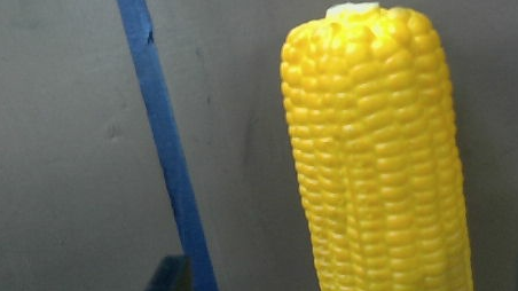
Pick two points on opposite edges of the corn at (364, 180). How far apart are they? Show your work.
True size ≈ 4.9 cm
Edge pixels: (299, 189), (460, 169)
Size in the image = √((460 − 299)² + (189 − 169)²) = 162 px
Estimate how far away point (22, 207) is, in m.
0.211
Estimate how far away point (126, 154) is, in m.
0.202
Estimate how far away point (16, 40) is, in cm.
20.1
